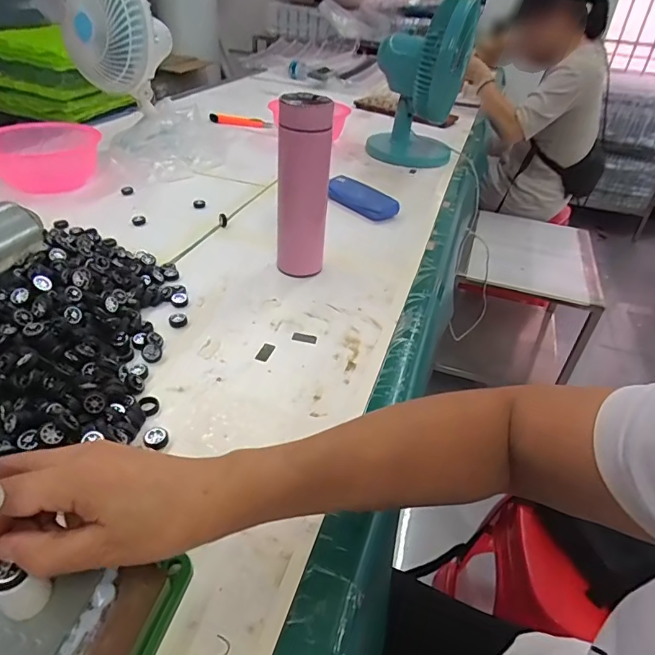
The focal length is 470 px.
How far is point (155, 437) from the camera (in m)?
0.408
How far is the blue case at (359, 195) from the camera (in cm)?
85.1
